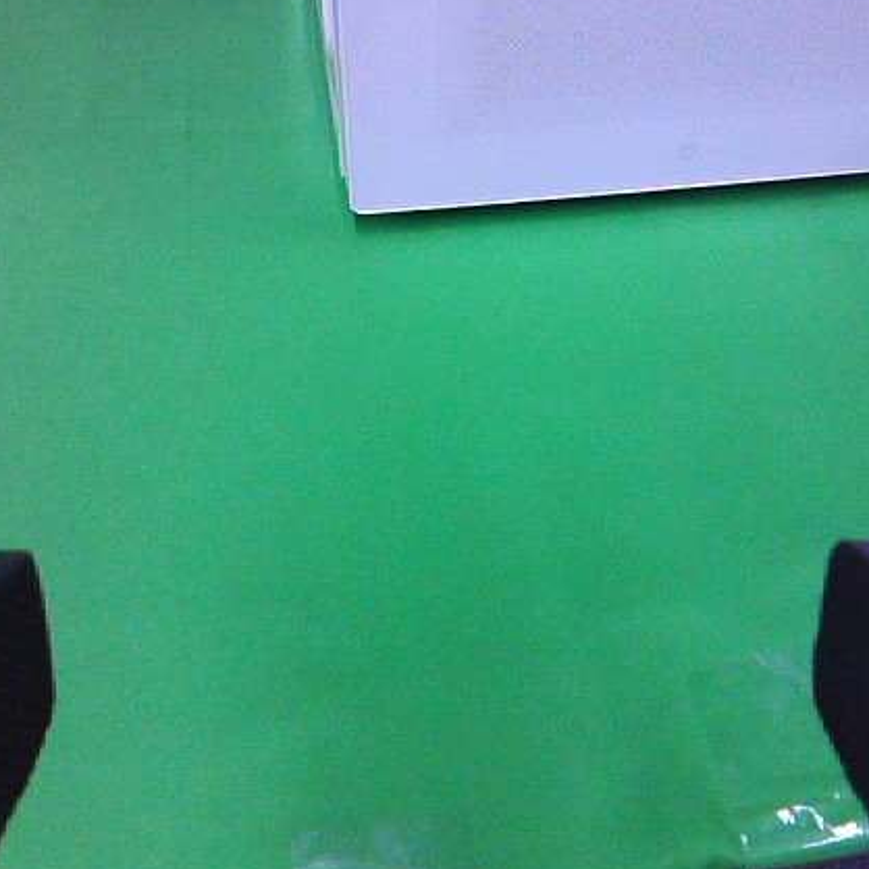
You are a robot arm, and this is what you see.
> Give me the in-plane correction for aiming the gripper at the microwave at pixel (691,44). [inches]
5.1 inches to the right / 1.4 inches up
> Robot self-check: advance 30 inches in gripper direction; still short of the microwave at pixel (691,44)?
no
